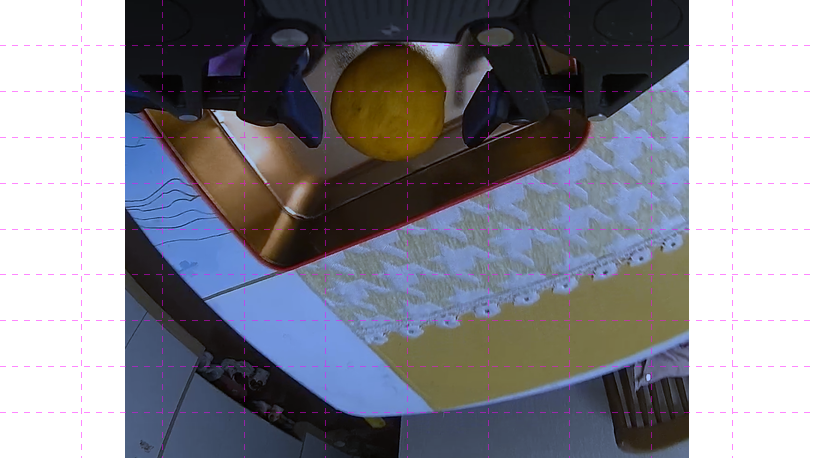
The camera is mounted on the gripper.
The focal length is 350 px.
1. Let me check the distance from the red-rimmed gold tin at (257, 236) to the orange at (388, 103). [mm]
111
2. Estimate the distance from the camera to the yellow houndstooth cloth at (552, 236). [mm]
242
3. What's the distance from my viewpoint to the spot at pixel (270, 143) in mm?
204
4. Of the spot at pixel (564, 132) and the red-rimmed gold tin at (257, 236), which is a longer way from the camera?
red-rimmed gold tin at (257, 236)
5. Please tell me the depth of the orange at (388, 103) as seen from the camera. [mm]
131
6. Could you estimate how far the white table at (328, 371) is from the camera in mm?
369
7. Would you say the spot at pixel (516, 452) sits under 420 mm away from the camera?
no
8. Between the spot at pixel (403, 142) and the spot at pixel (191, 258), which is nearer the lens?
spot at pixel (403, 142)
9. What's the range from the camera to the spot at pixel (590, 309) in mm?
287
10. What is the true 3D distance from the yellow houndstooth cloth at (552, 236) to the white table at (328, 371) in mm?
281
